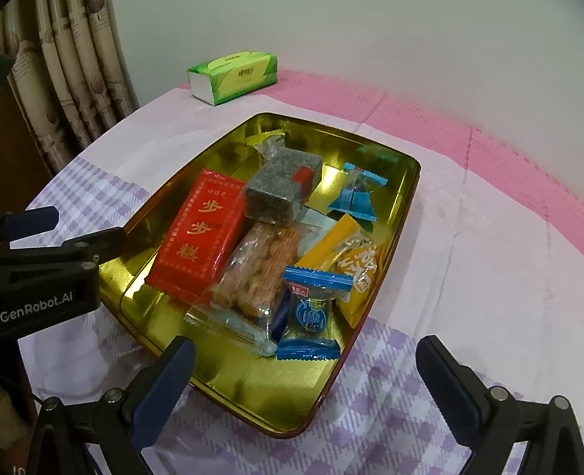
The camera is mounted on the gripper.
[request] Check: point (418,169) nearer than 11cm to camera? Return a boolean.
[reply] False
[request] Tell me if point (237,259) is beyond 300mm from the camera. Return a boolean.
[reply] False
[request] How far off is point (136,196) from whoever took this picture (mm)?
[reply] 259mm
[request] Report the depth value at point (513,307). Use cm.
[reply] 17.3cm
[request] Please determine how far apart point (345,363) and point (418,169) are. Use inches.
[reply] 6.6in
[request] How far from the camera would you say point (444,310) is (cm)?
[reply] 17.7cm
